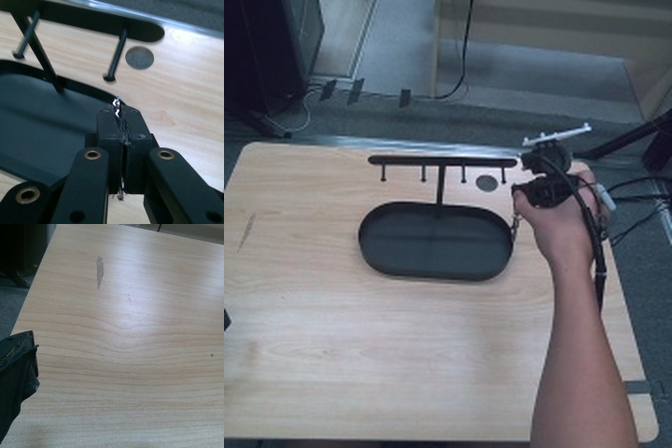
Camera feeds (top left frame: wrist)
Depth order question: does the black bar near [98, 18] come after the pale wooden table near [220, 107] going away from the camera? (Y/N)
N
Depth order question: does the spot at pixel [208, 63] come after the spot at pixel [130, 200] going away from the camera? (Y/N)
Y
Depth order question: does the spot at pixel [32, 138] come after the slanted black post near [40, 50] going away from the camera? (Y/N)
Y
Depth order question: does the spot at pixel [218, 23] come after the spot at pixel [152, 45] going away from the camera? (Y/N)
Y
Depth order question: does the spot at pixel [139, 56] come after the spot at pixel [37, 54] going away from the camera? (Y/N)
Y
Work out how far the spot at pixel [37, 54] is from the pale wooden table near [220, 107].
Around 27.8 cm.
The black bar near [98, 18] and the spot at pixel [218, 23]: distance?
Close to 137.7 cm.
